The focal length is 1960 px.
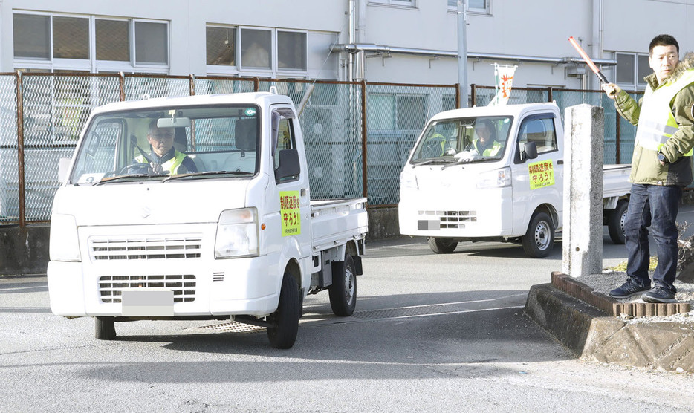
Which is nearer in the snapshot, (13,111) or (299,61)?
(13,111)

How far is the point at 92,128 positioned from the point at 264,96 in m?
1.43

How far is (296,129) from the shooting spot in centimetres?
1673

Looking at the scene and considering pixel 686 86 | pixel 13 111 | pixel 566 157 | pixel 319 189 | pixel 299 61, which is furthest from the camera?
pixel 299 61

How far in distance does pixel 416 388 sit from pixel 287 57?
28655 millimetres

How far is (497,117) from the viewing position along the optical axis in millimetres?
27906

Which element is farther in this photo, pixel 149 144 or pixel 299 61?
pixel 299 61

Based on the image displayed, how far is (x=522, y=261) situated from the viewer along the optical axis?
1071 inches

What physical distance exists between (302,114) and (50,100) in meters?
6.10

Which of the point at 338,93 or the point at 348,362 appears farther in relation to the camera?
the point at 338,93

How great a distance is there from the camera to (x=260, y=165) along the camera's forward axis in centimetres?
1494

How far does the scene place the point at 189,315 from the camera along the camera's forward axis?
14.0 meters

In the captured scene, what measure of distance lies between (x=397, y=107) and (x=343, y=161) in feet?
6.33

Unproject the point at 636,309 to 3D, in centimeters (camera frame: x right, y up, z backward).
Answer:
(207, -73, -1397)

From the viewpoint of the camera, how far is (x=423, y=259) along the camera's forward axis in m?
28.2

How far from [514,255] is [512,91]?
33.7ft

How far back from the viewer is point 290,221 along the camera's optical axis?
15437 mm

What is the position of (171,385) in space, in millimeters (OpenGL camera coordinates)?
(-1125, -1149, -12531)

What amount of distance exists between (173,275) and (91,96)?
47.5 ft

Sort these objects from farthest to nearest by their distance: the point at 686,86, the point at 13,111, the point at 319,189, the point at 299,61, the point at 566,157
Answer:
the point at 299,61, the point at 319,189, the point at 13,111, the point at 566,157, the point at 686,86

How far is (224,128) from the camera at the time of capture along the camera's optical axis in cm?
1552

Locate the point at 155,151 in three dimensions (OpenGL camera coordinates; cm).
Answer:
(-152, 44, -1553)

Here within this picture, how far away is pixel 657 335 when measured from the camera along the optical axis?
13.1m
